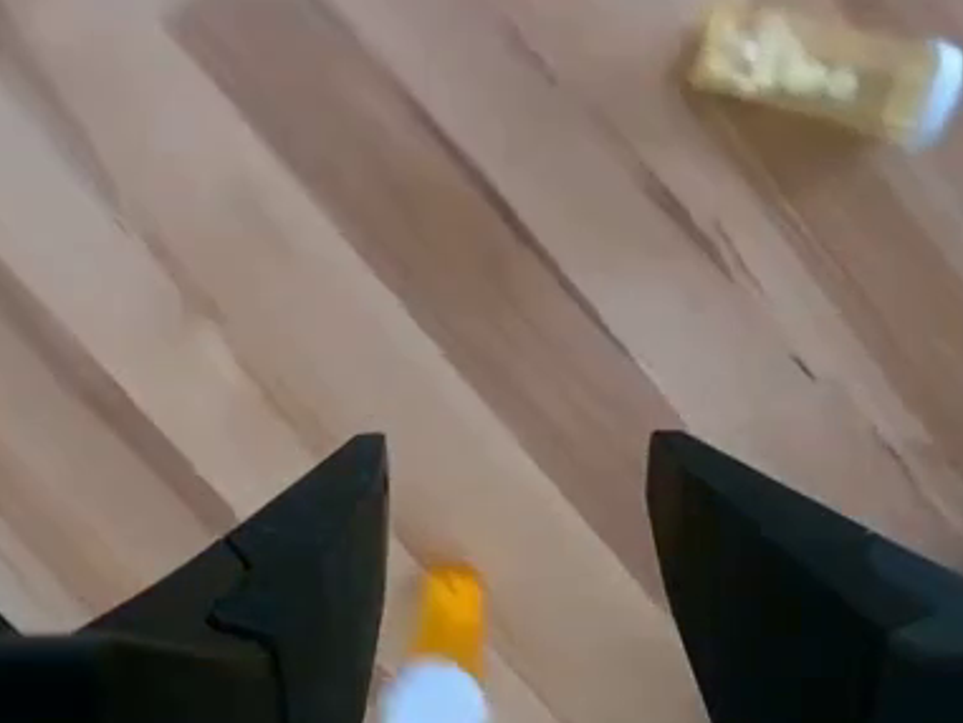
- Toward the bottle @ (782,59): must the white cap @ (433,704) shift left or right in the frame?
- Right.
- Going by the picture alone, is the bottle up or down from the white cap @ (433,704)? One word.
- Up.
- Is the bottle narrow enough for the robot's fingers, which open to 1 centimeter? True or false?
- False.
